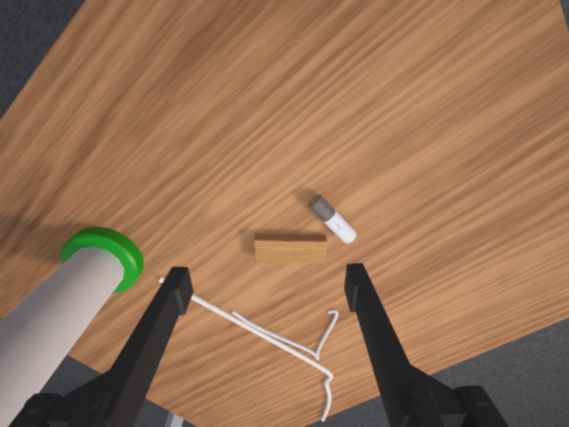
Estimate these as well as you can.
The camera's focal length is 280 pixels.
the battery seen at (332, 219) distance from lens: 30.6 cm
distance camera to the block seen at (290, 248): 32.7 cm
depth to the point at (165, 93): 26.5 cm
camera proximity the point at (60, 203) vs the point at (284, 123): The point at (284, 123)
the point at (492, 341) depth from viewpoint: 42.4 cm
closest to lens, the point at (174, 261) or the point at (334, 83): The point at (334, 83)
